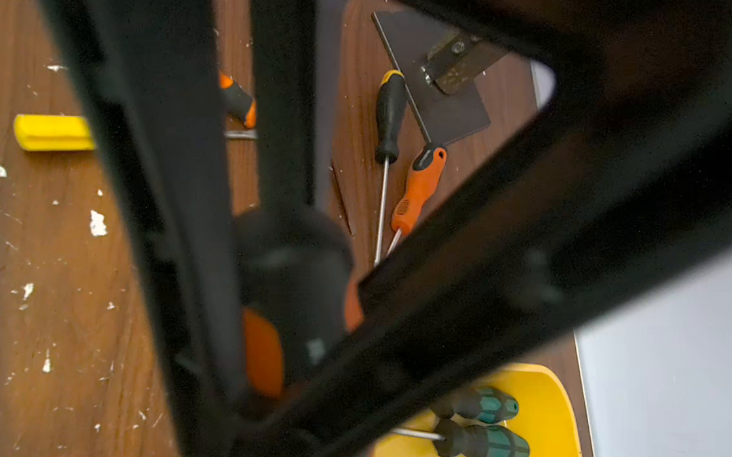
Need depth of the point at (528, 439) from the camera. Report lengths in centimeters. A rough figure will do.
40 centimetres
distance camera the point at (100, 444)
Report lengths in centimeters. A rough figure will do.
20 centimetres
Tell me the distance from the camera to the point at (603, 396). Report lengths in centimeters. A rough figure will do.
58 centimetres
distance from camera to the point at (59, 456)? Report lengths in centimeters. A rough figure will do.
19 centimetres
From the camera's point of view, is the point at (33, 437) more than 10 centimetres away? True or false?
true
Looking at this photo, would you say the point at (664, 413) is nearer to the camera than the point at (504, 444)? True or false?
false
